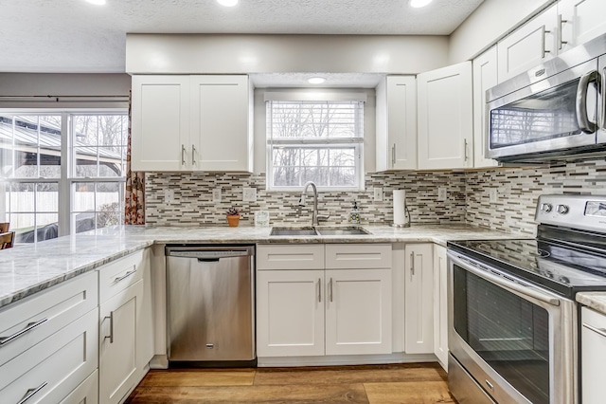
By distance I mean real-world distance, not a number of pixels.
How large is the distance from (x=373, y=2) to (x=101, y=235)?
235cm

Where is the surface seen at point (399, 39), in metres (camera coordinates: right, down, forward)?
(0.72, -1.22, 2.49)

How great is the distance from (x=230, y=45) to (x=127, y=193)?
1576mm

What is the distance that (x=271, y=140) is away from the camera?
2.91 m

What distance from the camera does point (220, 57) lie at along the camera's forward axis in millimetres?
2463

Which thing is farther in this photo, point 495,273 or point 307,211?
point 307,211

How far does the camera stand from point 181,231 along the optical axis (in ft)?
8.07

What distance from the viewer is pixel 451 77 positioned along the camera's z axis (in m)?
2.32

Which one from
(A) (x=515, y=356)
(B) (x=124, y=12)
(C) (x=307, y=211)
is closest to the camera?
(A) (x=515, y=356)

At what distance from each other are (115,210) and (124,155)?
0.56 m

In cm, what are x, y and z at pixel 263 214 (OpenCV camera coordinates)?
(-33, 11, 278)

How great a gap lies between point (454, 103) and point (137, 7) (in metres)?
2.20

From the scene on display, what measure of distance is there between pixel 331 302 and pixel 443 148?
1334 millimetres

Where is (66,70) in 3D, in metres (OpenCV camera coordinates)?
(-2.27, -1.26, 3.17)

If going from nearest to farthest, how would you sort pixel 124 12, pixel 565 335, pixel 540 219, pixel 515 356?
pixel 565 335 → pixel 515 356 → pixel 540 219 → pixel 124 12

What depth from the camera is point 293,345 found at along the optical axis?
218 centimetres

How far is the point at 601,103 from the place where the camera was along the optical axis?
3.87ft

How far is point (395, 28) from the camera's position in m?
2.40

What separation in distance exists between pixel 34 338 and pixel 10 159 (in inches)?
123

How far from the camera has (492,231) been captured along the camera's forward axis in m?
2.37

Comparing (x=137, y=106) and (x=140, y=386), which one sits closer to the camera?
(x=140, y=386)

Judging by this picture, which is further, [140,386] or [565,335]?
[140,386]

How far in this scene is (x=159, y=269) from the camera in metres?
2.17
